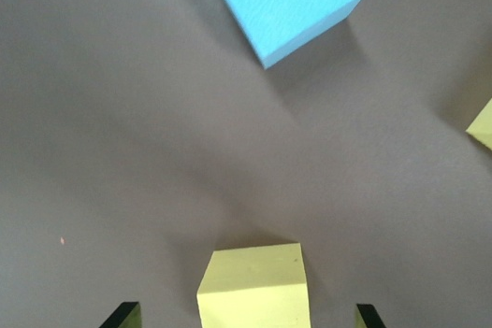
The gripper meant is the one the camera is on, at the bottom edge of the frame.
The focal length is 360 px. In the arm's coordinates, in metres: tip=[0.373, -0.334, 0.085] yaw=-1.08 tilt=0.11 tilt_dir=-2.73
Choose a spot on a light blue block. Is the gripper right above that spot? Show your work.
Light blue block: pixel (282, 1)
Where the gripper would land: (253, 276)
Gap right in the image ≈ 0.019 m
Gap up in the image ≈ 0.144 m
Image right, in the arm's axes = (cos(yaw), sin(yaw)) = (cos(-1.08), sin(-1.08)) = (0.471, -0.882)
Image up, in the arm's axes = (-sin(yaw), cos(yaw)) = (0.882, 0.471)
Move = gap right × image right + gap up × image up = 0.019 × (0.471, -0.882) + 0.144 × (0.882, 0.471) = (0.136, 0.051) m
Goal = tip + move = (0.373, -0.334) + (0.136, 0.051) = (0.509, -0.283) m
Distance to move = √(0.136² + 0.051²) = 0.145 m
Lined up (within 0.02 m)? 0.145 ≥ 0.02, so no
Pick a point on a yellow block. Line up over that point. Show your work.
Yellow block: pixel (252, 294)
Where the gripper would land: (253, 276)
Gap right in the image ≈ -0.001 m
Gap up in the image ≈ -0.006 m
Image right, in the arm's axes = (cos(yaw), sin(yaw)) = (cos(-1.08), sin(-1.08)) = (0.471, -0.882)
Image up, in the arm's axes = (-sin(yaw), cos(yaw)) = (0.882, 0.471)
Move = gap right × image right + gap up × image up = -0.001 × (0.471, -0.882) + (-0.006) × (0.882, 0.471) = (-0.006, -0.002) m
Goal = tip + move = (0.373, -0.334) + (-0.006, -0.002) = (0.367, -0.336) m
Distance to move = √((-0.006)² + (-0.002)²) = 0.006 m
Lined up before the move (within 0.02 m)? 0.006 < 0.02, so yes
